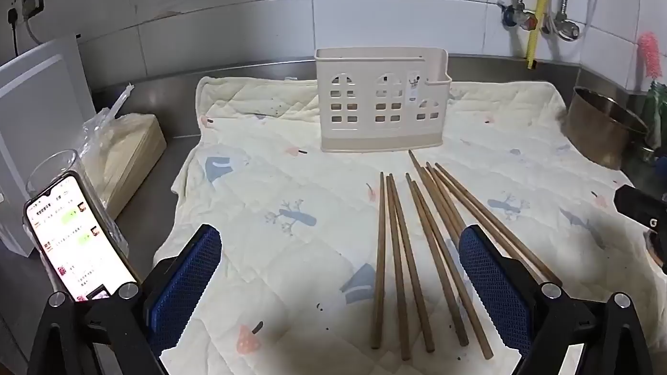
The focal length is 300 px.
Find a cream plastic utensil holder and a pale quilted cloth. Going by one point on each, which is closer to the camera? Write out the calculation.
Cream plastic utensil holder: pixel (380, 97), depth ~ 39.5 cm
Pale quilted cloth: pixel (274, 363), depth ~ 18.0 cm
Depths: 18.0 < 39.5
Closer to the camera: pale quilted cloth
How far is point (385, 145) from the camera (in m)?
0.434
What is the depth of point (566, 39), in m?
0.473
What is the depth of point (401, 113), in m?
0.411
